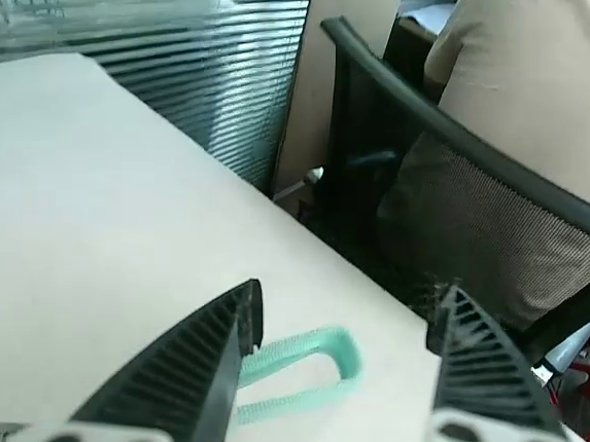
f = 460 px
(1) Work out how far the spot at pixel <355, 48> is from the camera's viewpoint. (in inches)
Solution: 21.6 inches.
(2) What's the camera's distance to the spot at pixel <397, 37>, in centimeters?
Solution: 130.3 centimeters.
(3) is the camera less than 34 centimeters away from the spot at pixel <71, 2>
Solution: Nope.
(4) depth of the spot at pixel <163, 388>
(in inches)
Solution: 3.5 inches.
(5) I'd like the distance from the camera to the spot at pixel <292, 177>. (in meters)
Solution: 1.319 meters.
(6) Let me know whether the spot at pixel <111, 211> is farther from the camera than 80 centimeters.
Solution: Nope.
